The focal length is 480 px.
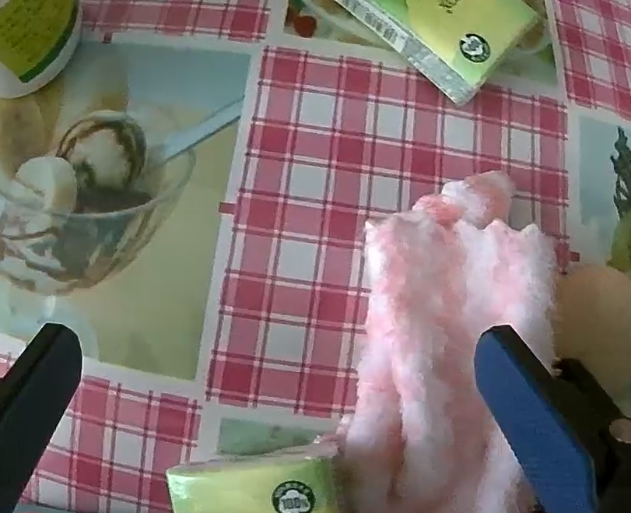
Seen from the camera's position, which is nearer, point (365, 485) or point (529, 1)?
point (365, 485)

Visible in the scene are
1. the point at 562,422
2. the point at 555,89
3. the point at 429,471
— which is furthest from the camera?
the point at 555,89

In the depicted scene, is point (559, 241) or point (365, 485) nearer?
point (365, 485)

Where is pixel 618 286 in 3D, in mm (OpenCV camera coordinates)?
(106, 14, 142)

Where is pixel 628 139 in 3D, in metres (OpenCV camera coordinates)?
(0.134, -0.044, 0.167)

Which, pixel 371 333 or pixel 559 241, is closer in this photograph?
pixel 371 333

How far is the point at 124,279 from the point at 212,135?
55 millimetres

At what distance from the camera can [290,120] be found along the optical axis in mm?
155

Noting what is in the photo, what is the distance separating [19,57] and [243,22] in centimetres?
8.1

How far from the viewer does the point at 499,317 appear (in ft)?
0.412

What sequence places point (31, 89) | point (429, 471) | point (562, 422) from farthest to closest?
point (31, 89)
point (429, 471)
point (562, 422)

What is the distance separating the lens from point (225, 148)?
0.152 meters

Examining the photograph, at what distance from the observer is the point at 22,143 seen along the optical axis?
145mm

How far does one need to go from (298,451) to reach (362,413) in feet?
0.068

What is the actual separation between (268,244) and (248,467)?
0.224 feet

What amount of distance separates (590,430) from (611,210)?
0.122m

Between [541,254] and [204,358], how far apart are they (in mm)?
104

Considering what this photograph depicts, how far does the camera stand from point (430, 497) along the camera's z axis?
121 mm

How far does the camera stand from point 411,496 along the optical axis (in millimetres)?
123

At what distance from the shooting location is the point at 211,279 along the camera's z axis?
146 mm

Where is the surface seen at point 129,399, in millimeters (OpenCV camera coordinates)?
(-57, 46, 138)

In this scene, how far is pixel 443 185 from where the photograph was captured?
157mm

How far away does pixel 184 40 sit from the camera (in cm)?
15.5
